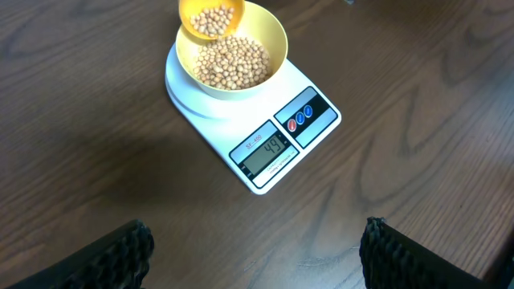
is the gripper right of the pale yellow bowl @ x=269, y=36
no
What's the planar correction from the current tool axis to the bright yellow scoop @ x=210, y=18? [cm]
left by 5.6, up by 7.0
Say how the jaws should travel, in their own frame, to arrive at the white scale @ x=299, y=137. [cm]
right by 4.9, down by 6.3, forward by 22.3
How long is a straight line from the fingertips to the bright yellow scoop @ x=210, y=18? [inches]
10.8
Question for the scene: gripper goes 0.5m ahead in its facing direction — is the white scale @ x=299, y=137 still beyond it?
no
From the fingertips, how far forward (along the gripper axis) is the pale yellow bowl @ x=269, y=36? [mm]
267
